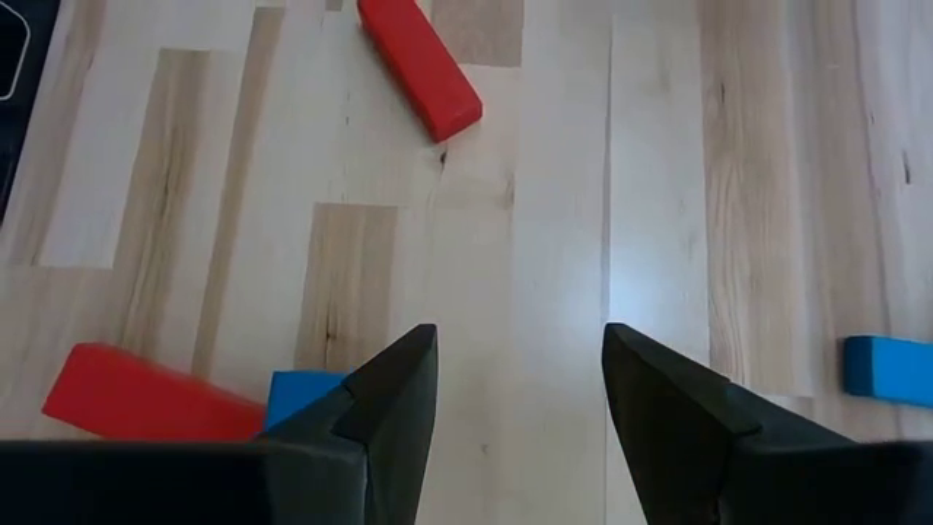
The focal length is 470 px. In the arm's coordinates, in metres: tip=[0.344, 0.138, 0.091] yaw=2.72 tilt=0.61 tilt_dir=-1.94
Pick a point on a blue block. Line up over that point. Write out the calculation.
Blue block: pixel (885, 363)
Going straight down, the gripper lands at: (506, 364)
Offset right in the picture ≈ 0.148 m
Offset up in the picture ≈ 0.000 m
Picture right, in the arm's axes = (cos(yaw), sin(yaw)) = (cos(2.72), sin(2.72)) = (-0.912, 0.409)
Picture up, in the arm's axes = (-sin(yaw), cos(yaw)) = (-0.409, -0.912)
Move = offset right * picture right + offset up * picture up = 0.148 * (-0.912, 0.409) + 0.000 * (-0.409, -0.912) = (-0.135, 0.061) m
Target = tip + move = (0.344, 0.138) + (-0.135, 0.061) = (0.209, 0.199) m
Distance to move = sqrt((-0.135)^2 + 0.061^2) = 0.148 m
Lined up already (within 0.02 m)? 0.148 >= 0.02, so no
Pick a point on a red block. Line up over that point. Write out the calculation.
Red block: pixel (432, 80)
Going straight down, the gripper lands at: (506, 364)
Offset right in the picture ≈ -0.032 m
Offset up in the picture ≈ 0.121 m
Picture right, in the arm's axes = (cos(yaw), sin(yaw)) = (cos(2.72), sin(2.72)) = (-0.912, 0.409)
Picture up, in the arm's axes = (-sin(yaw), cos(yaw)) = (-0.409, -0.912)
Move = offset right * picture right + offset up * picture up = -0.032 * (-0.912, 0.409) + 0.121 * (-0.409, -0.912) = (-0.020, -0.123) m
Target = tip + move = (0.344, 0.138) + (-0.020, -0.123) = (0.324, 0.015) m
Distance to move = sqrt((-0.020)^2 + (-0.123)^2) = 0.125 m
Lined up already (within 0.02 m)? 0.125 >= 0.02, so no
